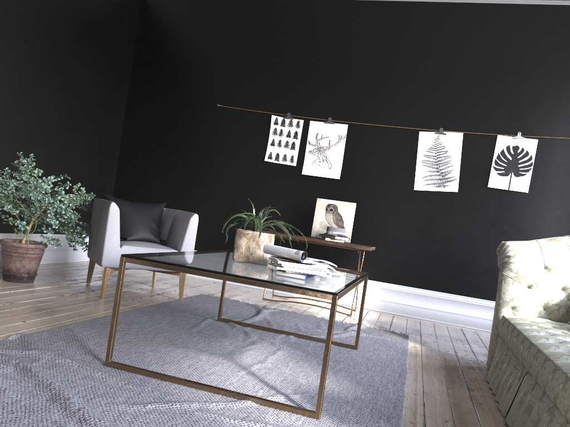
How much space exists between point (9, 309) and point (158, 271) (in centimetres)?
139

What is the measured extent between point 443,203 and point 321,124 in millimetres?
1662

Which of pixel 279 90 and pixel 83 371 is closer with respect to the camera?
pixel 83 371

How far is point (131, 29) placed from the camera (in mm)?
6379

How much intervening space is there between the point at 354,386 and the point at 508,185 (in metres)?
3.49

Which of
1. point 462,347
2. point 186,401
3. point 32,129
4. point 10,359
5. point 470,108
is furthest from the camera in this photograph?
point 470,108

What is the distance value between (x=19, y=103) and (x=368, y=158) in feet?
12.1

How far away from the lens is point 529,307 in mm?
3422

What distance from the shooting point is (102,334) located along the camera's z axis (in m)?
2.98

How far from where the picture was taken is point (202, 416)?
6.59 feet

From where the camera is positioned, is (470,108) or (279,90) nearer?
(470,108)

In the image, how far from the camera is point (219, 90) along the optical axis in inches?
242

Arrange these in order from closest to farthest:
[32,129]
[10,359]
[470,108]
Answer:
[10,359] → [32,129] → [470,108]

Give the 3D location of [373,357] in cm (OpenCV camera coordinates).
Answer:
(61, 92, 338)

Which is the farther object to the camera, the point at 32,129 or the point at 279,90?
the point at 279,90

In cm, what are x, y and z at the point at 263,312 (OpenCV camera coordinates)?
(-19, 78, 430)

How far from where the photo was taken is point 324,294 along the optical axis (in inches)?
85.3

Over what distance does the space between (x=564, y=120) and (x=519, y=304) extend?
2.68m

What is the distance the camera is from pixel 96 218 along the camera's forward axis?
4382 millimetres

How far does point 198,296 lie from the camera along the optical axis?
15.6 feet

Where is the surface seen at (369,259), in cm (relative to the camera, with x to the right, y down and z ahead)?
(96, 42, 561)

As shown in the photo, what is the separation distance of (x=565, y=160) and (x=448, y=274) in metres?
1.68

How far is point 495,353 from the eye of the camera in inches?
134
